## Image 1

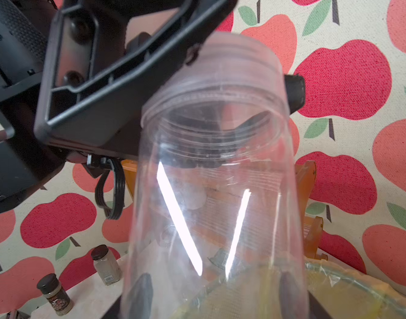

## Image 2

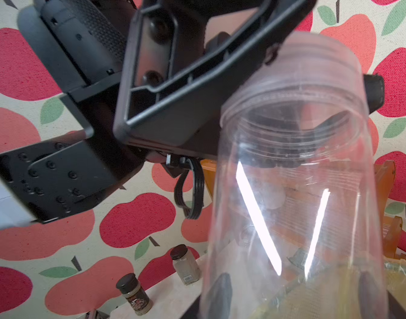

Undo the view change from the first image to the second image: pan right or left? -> right
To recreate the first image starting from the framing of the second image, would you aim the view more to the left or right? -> right
